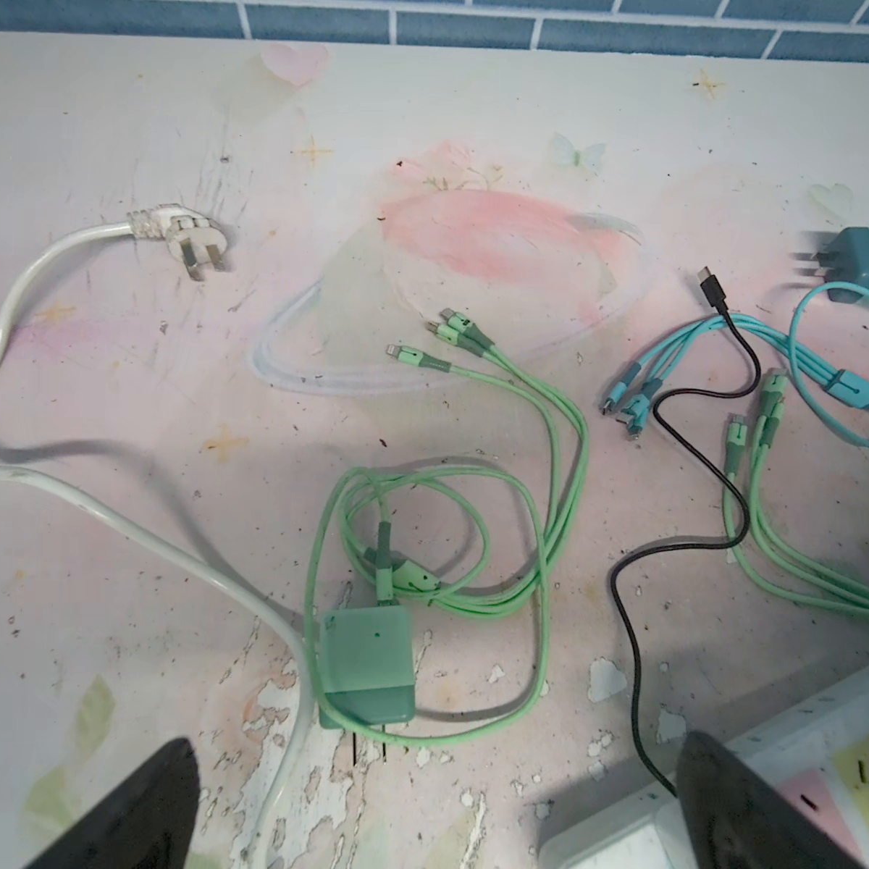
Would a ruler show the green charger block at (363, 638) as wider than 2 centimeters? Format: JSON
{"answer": true}
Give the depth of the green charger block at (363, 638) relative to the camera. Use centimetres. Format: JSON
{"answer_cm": 21.5}
